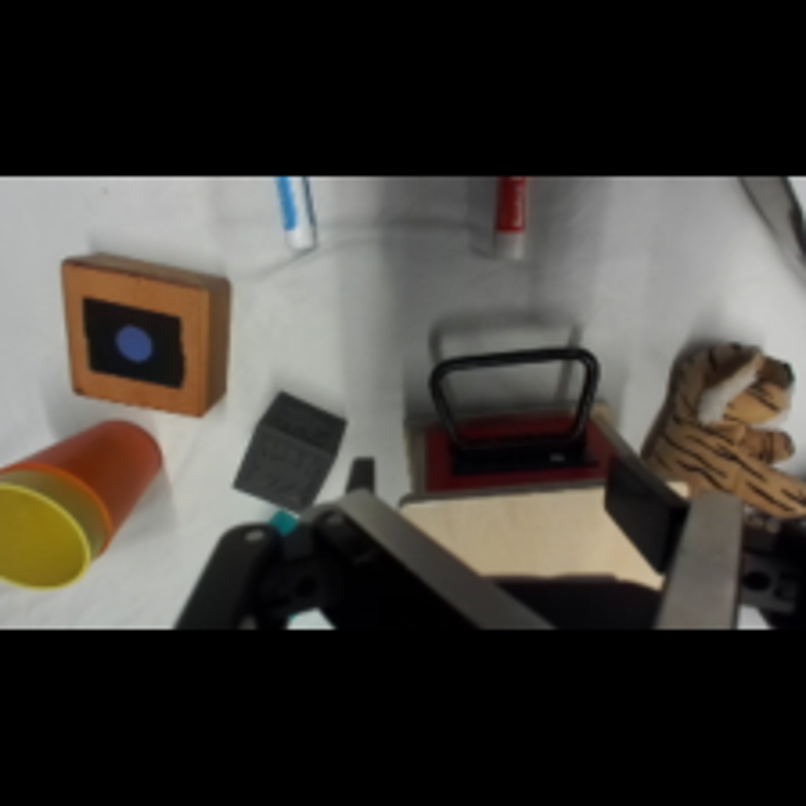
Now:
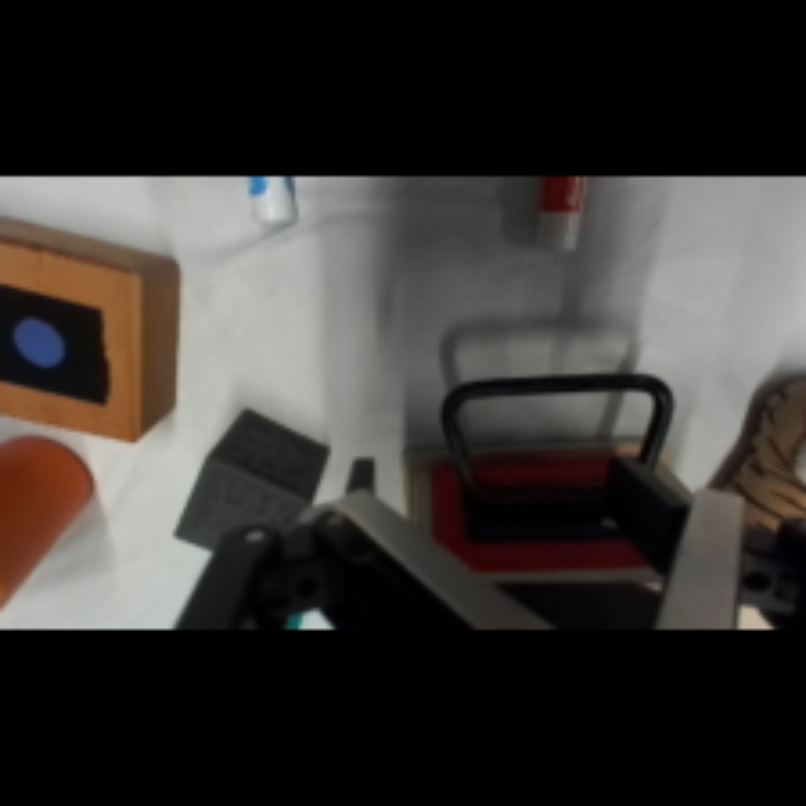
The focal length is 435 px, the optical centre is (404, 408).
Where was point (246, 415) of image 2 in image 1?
[281, 396]
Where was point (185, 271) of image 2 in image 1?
[235, 287]
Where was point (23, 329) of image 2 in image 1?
[123, 334]
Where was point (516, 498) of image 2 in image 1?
[488, 445]
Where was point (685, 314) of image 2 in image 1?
[613, 303]
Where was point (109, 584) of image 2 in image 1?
[172, 541]
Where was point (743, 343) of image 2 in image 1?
[660, 323]
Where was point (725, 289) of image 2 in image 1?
[641, 283]
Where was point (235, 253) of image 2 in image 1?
[272, 272]
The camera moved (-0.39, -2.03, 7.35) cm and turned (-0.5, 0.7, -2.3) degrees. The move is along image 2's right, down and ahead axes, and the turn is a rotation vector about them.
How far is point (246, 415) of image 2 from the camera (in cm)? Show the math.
Match in image 1: (281, 396)
Lens distortion: small
Without the rotation = (281, 396) rotated by (0.5, -0.7, 2.3) degrees = (276, 387)
Shift in x = 276 - 246 = 30 px
Pixels from centre = 276 - 404 = -128 px
Depth = (focal length * move right - pixels from centre * move ahead) / shift = (435 * (-0.39) - (-128) * 7.35) / 30 = (-169.65 - (-940.8)) / 30 = 771.15 / 30 = 25.7 cm
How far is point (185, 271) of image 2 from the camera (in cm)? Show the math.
Match in image 1: (235, 287)
Lens distortion: small
Without the rotation = (235, 287) rotated by (0.5, -0.7, 2.3) degrees = (234, 275)
Shift in x = 234 - 185 = 49 px
Pixels from centre = 234 - 404 = -170 px
Depth = (focal length * move right - pixels from centre * move ahead) / shift = (435 * (-0.39) - (-170) * 7.35) / 49 = (-169.65 - (-1249.5)) / 49 = 1079.85 / 49 = 22.0 cm
